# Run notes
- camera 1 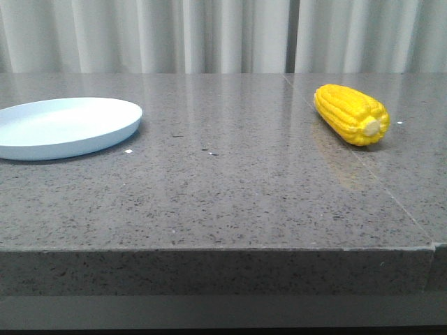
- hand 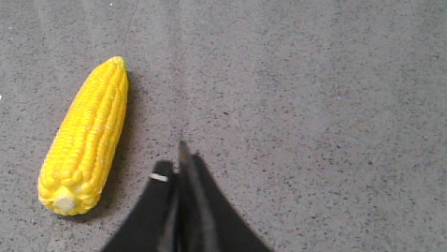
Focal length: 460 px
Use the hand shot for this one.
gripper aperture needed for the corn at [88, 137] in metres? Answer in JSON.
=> {"value_m": 0.046}
